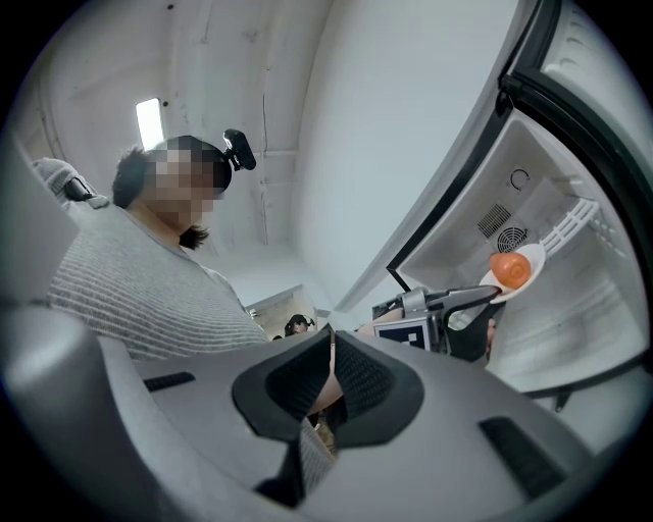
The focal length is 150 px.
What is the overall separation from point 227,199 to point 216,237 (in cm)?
63.7

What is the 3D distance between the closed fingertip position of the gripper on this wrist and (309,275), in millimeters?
2350

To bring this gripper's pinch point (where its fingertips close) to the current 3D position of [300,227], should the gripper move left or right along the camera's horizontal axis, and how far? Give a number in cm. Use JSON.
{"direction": "left", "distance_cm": 40.3}

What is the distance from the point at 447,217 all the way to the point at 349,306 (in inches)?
82.32

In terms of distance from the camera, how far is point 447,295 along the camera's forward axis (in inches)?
6.72

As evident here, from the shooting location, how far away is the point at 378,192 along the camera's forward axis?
40.42 inches

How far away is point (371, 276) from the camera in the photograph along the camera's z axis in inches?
62.56

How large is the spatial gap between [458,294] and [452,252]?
326 millimetres

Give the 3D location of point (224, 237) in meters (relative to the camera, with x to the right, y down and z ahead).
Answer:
(-1.621, -0.312, 2.132)

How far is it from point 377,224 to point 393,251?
289mm

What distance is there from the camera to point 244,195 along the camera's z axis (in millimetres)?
1851

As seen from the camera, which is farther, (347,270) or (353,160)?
(347,270)

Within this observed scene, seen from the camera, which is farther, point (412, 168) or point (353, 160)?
point (353, 160)

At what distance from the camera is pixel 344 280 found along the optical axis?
5.757ft

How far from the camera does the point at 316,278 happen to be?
7.668 feet

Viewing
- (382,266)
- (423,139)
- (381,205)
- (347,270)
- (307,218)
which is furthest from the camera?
(307,218)

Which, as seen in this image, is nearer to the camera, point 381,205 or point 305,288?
point 381,205

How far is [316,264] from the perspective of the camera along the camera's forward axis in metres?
2.174

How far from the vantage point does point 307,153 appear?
1.462 meters

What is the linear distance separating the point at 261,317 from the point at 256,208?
264.7cm

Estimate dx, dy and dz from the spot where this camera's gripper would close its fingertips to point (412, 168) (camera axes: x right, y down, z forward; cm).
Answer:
(50.2, -57.4, 66.3)

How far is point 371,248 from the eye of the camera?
1.266m

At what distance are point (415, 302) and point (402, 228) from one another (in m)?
1.014

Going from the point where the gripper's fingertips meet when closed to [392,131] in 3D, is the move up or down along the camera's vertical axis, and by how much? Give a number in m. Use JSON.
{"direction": "up", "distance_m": 0.834}

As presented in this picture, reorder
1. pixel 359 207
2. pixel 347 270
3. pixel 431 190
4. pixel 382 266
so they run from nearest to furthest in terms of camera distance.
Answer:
pixel 431 190
pixel 359 207
pixel 382 266
pixel 347 270

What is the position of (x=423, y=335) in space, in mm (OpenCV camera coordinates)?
(88, 73, 120)

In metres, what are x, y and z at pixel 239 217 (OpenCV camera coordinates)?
(-1.324, -0.583, 2.057)
